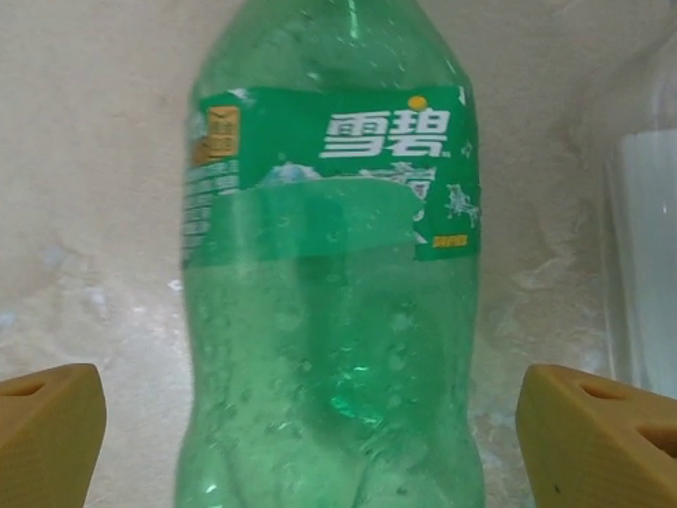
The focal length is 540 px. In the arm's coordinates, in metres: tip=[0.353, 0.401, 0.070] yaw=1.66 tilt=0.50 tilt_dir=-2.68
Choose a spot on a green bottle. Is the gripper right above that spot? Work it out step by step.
Green bottle: pixel (330, 281)
Spot straight below the gripper: (310, 390)
Gap right in the image ≈ 0.004 m
Gap up in the image ≈ 0.019 m
Image right, in the arm's axes = (cos(yaw), sin(yaw)) = (cos(1.66), sin(1.66)) = (-0.089, 0.996)
Image up, in the arm's axes = (-sin(yaw), cos(yaw)) = (-0.996, -0.089)
Move = gap right × image right + gap up × image up = 0.004 × (-0.089, 0.996) + 0.019 × (-0.996, -0.089) = (-0.019, 0.002) m
New position = tip + move = (0.353, 0.401) + (-0.019, 0.002) = (0.334, 0.403) m
Distance to move = √((-0.019)² + 0.002²) = 0.019 m
Lined up (within 0.02 m)? 0.019 < 0.02, so yes
